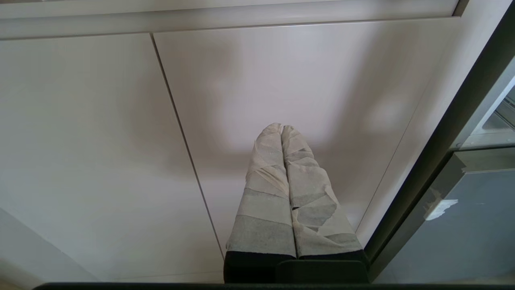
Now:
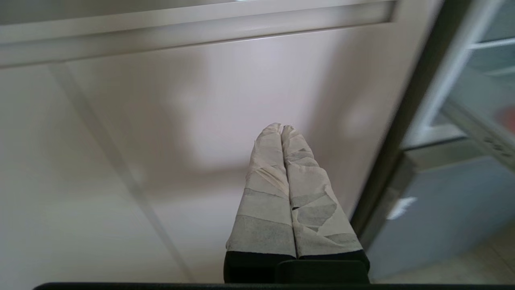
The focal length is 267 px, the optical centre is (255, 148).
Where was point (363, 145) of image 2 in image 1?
[410, 141]
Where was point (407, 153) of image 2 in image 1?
[457, 154]
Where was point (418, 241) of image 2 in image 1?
[455, 249]
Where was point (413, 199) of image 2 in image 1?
[455, 201]
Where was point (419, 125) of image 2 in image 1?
[475, 126]
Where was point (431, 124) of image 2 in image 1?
[486, 126]
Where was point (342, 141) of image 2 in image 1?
[389, 134]
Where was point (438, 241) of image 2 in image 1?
[477, 254]
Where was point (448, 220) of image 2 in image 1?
[491, 232]
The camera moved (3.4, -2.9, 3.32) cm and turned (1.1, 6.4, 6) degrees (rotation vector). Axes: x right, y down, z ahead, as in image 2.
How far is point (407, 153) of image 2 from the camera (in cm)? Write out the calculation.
Match in image 1: (457, 154)
Lens distortion: small
With the camera's turn undone = (457, 154) rotated by (-1.1, -6.4, -6) degrees = (413, 140)
Parallax in y = 140 - 153 = -13 px
Pixels from centre = 140 - 148 = -8 px
Depth = (focal length * move down - pixels from centre * move ahead) / parallax = (267 * (-2.9) - (-8) * 3.32) / (-13) = (-774.3 - (-26.56)) / (-13) = -747.74 / (-13) = 57.5 cm
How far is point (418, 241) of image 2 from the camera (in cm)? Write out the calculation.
Match in image 1: (455, 249)
Lens distortion: small
With the camera's turn undone = (455, 249) rotated by (-1.1, -6.4, -6) degrees = (422, 229)
Parallax in y = 229 - 241 = -12 px
Pixels from centre = 229 - 148 = 81 px
Depth = (focal length * move down - pixels from centre * move ahead) / parallax = (267 * (-2.9) - 81 * 3.32) / (-12) = (-774.3 - 268.92) / (-12) = -1043.22 / (-12) = 86.9 cm
